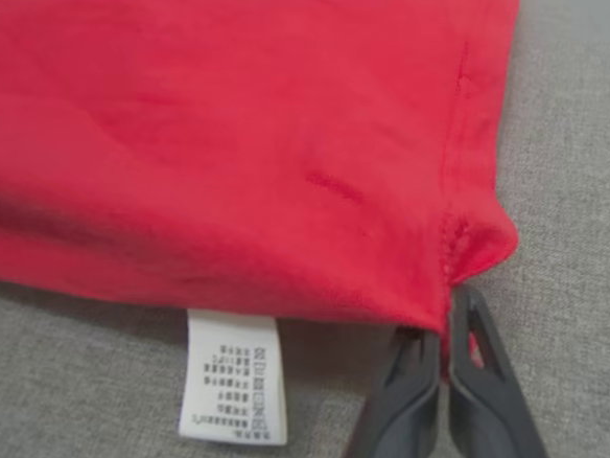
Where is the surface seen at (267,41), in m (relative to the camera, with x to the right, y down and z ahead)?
(-0.014, -0.073, 0.210)

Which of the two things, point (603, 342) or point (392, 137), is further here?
point (392, 137)

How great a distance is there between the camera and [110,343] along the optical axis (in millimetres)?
158

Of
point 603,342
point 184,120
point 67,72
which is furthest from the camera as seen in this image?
point 67,72

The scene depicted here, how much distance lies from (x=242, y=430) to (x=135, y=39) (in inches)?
6.58

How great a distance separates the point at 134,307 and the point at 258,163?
0.053 meters

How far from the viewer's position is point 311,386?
0.442 feet

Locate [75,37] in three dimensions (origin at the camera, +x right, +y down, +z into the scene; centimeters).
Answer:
(-8.8, -7.6, 23.0)

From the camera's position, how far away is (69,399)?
5.97 inches

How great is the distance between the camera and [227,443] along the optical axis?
0.134 metres

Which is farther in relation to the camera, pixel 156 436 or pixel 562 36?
pixel 562 36

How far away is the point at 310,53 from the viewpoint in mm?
201

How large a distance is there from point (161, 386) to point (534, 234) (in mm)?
111

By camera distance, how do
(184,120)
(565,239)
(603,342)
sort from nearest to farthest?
1. (603,342)
2. (565,239)
3. (184,120)

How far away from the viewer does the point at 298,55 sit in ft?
0.659

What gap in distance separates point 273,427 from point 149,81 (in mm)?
137

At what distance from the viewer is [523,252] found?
0.473ft

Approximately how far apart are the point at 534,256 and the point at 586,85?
0.097m

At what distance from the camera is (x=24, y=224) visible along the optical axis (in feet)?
0.553

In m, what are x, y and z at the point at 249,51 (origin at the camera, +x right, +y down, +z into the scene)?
(-0.020, -0.067, 0.208)

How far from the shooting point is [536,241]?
146 millimetres

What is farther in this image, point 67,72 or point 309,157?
point 67,72

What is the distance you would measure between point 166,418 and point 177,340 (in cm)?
2.1
